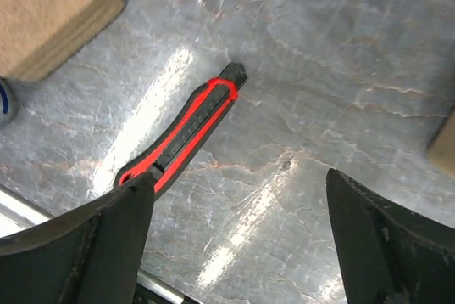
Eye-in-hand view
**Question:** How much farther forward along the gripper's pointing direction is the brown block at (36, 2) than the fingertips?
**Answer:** 0.127 m

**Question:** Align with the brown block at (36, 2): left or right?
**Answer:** left

